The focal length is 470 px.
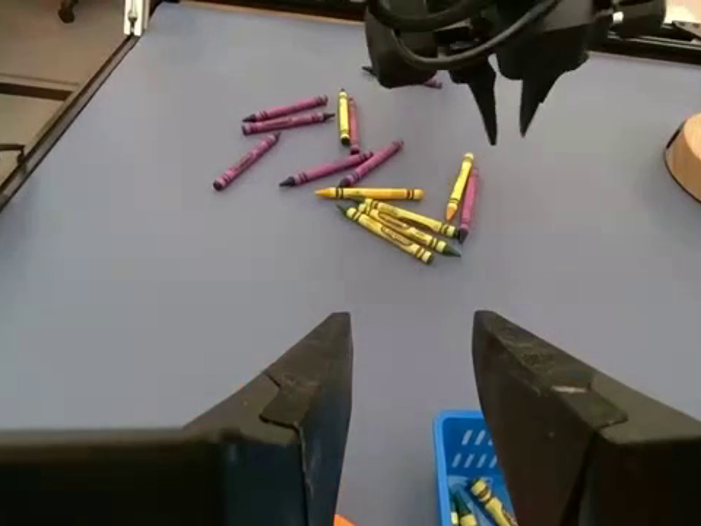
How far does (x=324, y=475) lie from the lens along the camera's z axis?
0.07 meters

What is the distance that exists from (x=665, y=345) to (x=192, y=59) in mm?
532

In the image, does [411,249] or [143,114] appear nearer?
[411,249]

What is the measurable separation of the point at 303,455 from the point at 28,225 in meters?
0.39

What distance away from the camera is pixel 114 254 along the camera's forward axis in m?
0.35

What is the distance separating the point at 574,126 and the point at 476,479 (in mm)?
394

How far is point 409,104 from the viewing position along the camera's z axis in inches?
19.72

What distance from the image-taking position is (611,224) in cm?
40.3

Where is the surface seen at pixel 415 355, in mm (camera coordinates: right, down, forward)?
(43, 61, 312)

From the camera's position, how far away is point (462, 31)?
30.6cm

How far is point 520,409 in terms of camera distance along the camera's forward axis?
7.9 centimetres

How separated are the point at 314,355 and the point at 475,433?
7.32 inches

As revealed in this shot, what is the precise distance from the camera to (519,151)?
46.3 centimetres

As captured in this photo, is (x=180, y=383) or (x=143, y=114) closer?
(x=180, y=383)

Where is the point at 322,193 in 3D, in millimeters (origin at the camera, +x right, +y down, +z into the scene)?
(-23, -58, 396)

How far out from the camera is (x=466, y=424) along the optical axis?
235mm

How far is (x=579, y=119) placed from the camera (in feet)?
1.66

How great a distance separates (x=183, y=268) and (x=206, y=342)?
66mm

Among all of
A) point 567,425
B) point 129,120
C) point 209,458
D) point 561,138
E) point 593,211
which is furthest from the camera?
point 561,138

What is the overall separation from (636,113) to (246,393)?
597 mm

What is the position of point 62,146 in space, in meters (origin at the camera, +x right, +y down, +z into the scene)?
(-0.254, -0.102, 0.423)

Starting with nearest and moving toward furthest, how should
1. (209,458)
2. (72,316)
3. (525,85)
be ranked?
(209,458) → (72,316) → (525,85)
